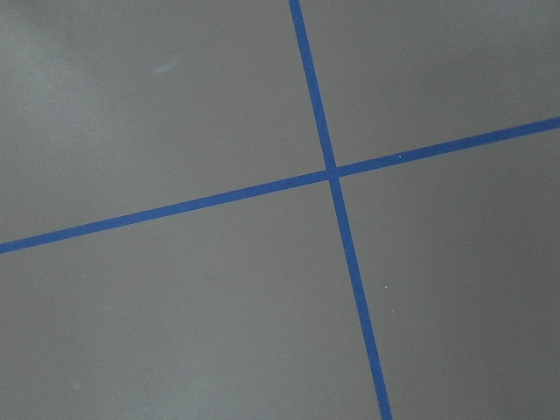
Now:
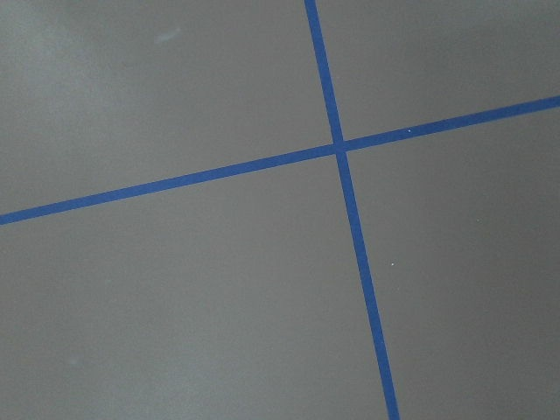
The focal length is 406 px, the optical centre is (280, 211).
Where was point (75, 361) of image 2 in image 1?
[77, 386]
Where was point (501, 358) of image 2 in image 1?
[495, 377]
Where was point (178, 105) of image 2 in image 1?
[176, 134]
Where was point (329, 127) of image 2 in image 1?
[322, 154]
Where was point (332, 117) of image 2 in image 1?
[324, 144]
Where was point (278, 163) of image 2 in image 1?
[273, 189]
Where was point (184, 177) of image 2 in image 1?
[181, 204]
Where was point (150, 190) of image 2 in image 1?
[149, 217]
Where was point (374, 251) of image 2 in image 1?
[368, 274]
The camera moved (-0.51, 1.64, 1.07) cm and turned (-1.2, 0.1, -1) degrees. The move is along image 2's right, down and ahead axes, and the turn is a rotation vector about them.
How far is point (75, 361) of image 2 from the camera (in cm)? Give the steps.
In image 1: (77, 386)
Lens distortion: small
With the camera's turn undone = (77, 386) rotated by (1.2, -0.1, 1) degrees = (75, 373)
Disparity in y = 373 - 361 = 12 px
Pixels from centre = 373 - 211 = 162 px
Depth = (focal length × move down - pixels from centre × move ahead) / disparity = (406 × 1.64 - 162 × 1.07) / 12 = (665.84 - 173.34) / 12 = 492.5 / 12 = 41.0 cm
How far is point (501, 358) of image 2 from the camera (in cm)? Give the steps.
In image 1: (495, 377)
Lens distortion: small
With the camera's turn undone = (495, 377) rotated by (1.2, -0.1, 1) degrees = (489, 371)
Disparity in y = 371 - 358 = 13 px
Pixels from centre = 371 - 211 = 160 px
Depth = (focal length × move down - pixels from centre × move ahead) / disparity = (406 × 1.64 - 160 × 1.07) / 13 = (665.84 - 171.2) / 13 = 494.64 / 13 = 38.0 cm
